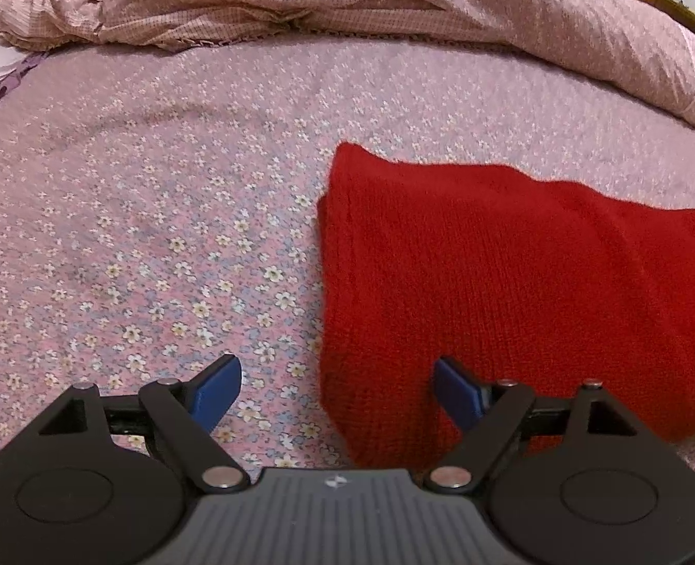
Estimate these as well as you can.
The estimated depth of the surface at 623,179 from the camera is 35.6 centimetres.
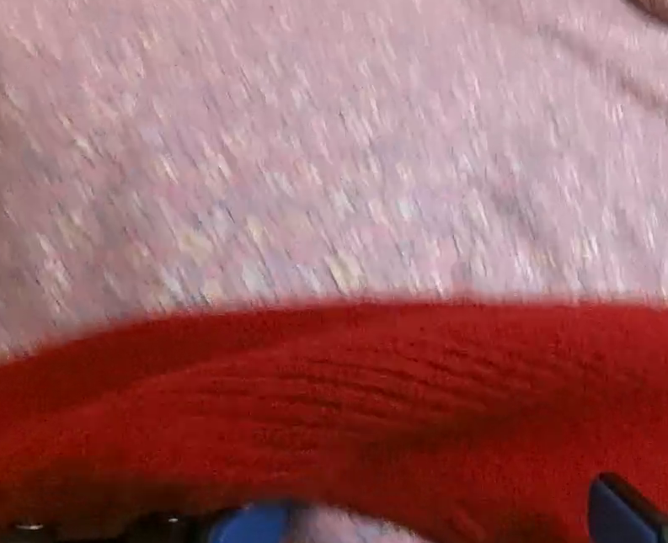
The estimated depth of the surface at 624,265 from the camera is 24.9 centimetres.
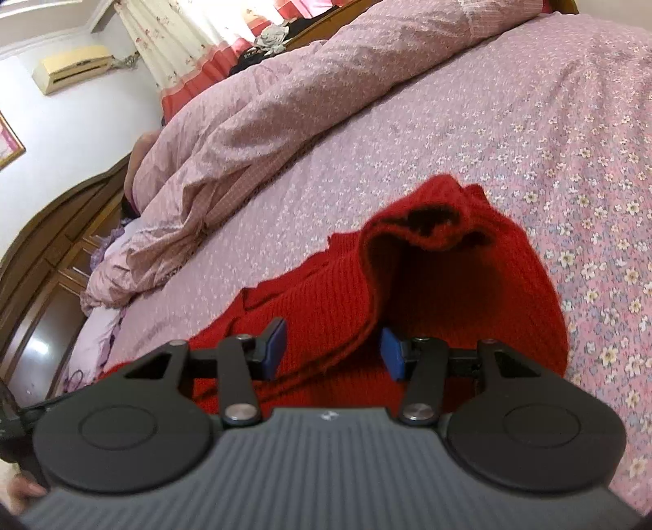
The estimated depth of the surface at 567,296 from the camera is 13.9 centimetres.
